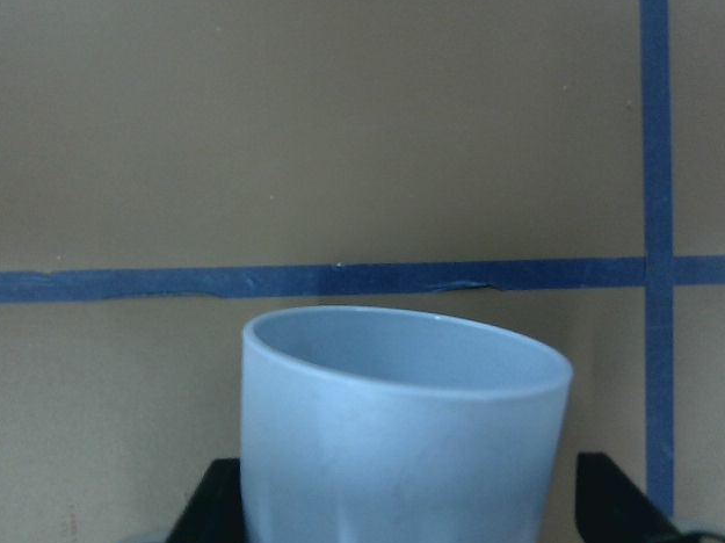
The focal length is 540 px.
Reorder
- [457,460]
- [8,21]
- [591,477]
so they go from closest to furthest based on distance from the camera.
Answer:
[457,460]
[591,477]
[8,21]

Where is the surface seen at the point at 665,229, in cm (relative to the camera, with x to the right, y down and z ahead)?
(10.1, -1.4, 17.8)

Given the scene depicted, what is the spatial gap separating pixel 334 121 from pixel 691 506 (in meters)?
0.18

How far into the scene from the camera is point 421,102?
0.563ft

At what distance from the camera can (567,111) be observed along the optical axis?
175 mm

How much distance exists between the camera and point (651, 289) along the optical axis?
0.586 feet

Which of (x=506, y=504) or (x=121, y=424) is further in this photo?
(x=121, y=424)

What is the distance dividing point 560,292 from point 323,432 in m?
0.10

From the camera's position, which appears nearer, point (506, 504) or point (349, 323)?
point (506, 504)

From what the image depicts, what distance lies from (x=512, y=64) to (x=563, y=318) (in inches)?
3.31

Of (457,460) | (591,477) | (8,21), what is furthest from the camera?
(8,21)

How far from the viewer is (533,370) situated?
6.47 inches

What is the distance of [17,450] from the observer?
165mm

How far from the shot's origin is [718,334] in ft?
0.59

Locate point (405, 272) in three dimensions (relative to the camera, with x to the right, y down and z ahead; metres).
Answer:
(0.014, 0.000, 0.173)

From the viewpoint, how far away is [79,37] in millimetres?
164

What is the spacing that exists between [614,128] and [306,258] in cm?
10.9

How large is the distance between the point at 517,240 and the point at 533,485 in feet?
0.25

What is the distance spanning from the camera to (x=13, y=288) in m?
0.16

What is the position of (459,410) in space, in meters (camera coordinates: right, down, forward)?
(0.020, 0.029, 0.112)

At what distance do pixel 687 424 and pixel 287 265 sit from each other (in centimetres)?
14.4

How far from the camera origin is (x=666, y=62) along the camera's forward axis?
17.7 cm

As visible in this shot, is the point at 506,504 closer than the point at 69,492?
Yes
